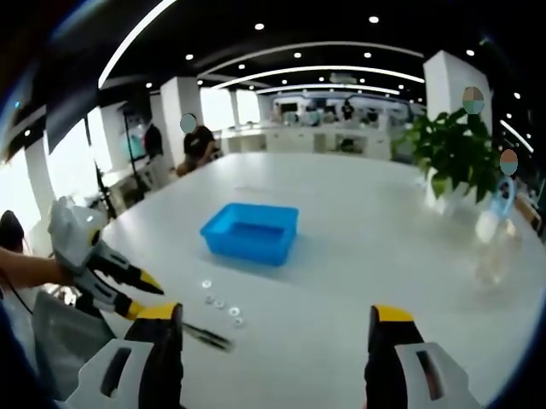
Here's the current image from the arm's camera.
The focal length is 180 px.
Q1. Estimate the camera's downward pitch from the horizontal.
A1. 28 deg

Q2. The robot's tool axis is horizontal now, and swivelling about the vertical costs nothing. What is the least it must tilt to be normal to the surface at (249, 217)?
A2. 9 deg

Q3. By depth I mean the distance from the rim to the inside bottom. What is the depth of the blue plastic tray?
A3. 2.0 inches

